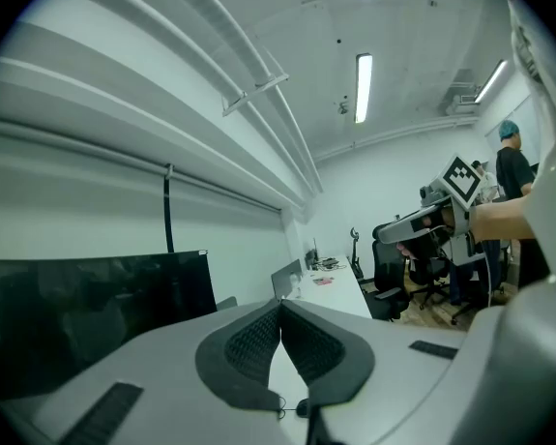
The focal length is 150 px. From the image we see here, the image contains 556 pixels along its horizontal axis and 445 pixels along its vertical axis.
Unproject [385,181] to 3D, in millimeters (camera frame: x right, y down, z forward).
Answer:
(2124, -829, 2479)

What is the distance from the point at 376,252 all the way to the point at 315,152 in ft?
7.909

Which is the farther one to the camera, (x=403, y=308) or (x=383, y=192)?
(x=383, y=192)

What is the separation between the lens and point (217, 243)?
1.009m

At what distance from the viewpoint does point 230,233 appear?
117.3 centimetres

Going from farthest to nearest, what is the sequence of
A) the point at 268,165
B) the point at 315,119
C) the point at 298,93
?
the point at 315,119
the point at 298,93
the point at 268,165

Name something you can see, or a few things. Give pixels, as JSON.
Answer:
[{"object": "mouse", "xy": [302, 408]}]

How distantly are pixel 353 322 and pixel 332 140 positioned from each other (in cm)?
352.5

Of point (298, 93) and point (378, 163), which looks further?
point (378, 163)

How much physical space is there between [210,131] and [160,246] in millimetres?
787

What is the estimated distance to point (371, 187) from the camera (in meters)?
2.578

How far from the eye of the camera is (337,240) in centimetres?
274.0

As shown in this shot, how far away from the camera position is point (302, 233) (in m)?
2.488

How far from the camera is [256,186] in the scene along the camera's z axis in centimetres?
139.7

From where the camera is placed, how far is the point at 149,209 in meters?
0.627

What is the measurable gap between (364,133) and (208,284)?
366.5cm

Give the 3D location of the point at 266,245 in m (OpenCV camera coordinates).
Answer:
(-0.133, 0.261, 1.653)

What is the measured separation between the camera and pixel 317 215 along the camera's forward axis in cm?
296.5
